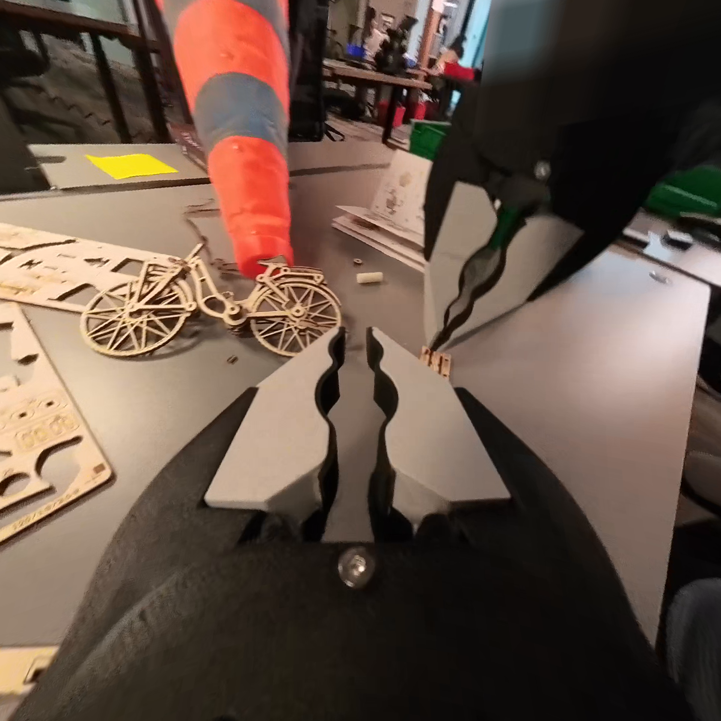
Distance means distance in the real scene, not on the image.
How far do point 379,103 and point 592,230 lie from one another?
18.772 ft

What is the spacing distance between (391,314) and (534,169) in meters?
0.170

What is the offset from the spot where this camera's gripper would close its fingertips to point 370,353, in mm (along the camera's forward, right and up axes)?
(-21, 4, -12)

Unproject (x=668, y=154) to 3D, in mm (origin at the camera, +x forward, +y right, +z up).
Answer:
(114, 116, 78)

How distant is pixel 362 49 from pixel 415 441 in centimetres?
406.2

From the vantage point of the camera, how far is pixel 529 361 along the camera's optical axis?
0.275 meters

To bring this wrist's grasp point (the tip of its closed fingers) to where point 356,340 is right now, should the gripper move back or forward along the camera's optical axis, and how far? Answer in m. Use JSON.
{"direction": "forward", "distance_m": 0.101}

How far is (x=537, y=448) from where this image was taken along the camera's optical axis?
0.210m

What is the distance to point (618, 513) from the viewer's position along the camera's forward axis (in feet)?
0.611

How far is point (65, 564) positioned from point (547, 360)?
0.345m

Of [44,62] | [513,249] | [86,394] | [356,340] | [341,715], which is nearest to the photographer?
[341,715]

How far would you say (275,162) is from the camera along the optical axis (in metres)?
0.277

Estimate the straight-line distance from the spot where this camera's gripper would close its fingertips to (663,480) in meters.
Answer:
0.239

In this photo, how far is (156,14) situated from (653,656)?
2.584 ft

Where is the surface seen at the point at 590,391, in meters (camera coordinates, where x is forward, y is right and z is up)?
(0.260, 0.197, -0.027)

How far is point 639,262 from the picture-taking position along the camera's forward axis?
50.3 centimetres

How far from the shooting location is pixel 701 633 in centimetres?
19.1

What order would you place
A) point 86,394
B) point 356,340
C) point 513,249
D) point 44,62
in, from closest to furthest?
point 513,249
point 86,394
point 356,340
point 44,62

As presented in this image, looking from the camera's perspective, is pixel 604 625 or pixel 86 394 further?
pixel 86 394

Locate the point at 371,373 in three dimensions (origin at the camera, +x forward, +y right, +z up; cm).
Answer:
(23.0, 0.8, -1.0)

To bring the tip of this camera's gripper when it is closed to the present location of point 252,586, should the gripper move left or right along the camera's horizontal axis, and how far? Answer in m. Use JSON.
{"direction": "left", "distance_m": 0.017}

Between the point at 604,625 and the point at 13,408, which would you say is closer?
the point at 604,625

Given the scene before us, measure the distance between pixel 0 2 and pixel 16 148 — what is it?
1770 mm

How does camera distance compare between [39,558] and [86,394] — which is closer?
[39,558]

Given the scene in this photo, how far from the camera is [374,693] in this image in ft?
0.126

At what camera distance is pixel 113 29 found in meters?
1.412

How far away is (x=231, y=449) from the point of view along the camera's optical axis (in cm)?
7.5
